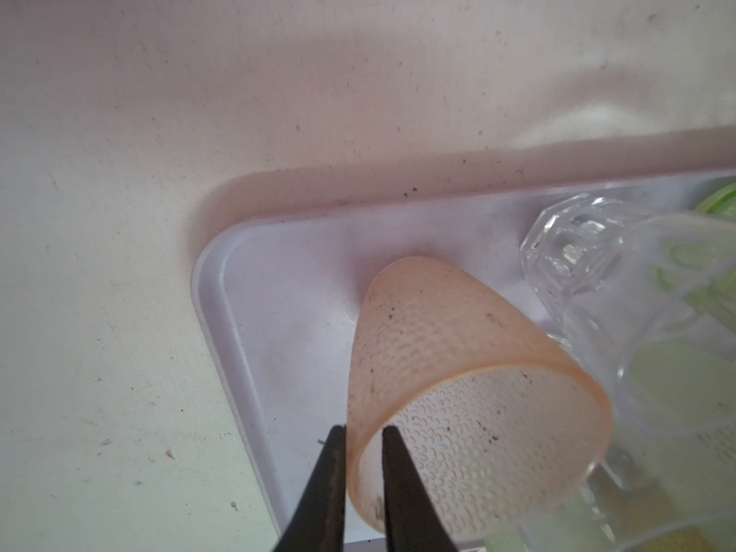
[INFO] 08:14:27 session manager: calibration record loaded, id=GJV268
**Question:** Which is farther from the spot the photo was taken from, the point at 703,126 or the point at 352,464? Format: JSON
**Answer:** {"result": "point at 703,126"}

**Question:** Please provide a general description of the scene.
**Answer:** A pale tray rests on a light, speckled surface and holds a textured peach-coloured cup lying on its side. Clear and greenish transparent cups are beside it on the right. The dark tips of a gripper are visible at the bottom edge.

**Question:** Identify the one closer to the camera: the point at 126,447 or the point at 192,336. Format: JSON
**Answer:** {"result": "point at 192,336"}

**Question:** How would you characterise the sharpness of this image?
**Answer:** Slightly soft and hazy

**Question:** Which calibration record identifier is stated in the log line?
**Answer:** The calibration record identifier is GJV268.

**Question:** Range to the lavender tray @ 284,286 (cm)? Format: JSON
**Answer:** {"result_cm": 14.2}

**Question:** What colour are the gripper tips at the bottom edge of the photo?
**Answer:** Black

